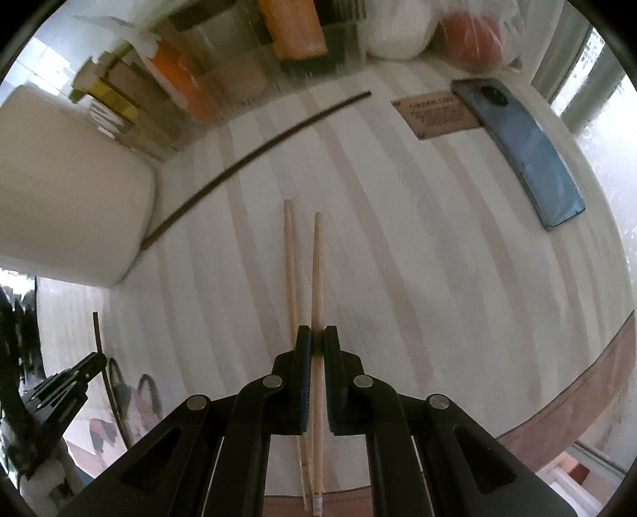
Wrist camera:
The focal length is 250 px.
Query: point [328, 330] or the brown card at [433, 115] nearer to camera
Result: point [328, 330]
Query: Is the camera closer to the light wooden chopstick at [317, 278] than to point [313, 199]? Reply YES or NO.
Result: YES
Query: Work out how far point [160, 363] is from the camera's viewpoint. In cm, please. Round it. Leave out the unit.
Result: 16
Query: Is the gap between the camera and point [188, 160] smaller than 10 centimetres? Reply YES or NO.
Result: NO
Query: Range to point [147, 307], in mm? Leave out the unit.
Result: 175
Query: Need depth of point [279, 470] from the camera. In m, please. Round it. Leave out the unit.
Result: 0.13
